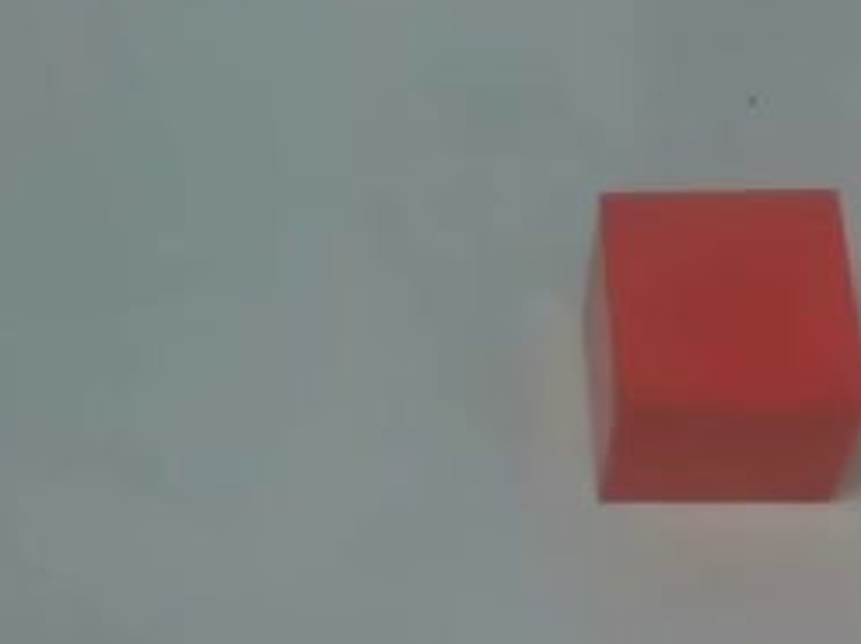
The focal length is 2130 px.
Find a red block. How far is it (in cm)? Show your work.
Position in the image: (719, 323)
Endpoints: (726, 194), (726, 498)
Apparent size = 498 - 194 = 304 px
True size ≈ 5.4 cm
Depth = focal length * true size / apparent size = 2130 * 5.4 / 304 = 37.8 cm
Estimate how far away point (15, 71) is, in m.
0.443
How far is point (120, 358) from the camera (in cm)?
40.3
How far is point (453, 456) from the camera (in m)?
0.388
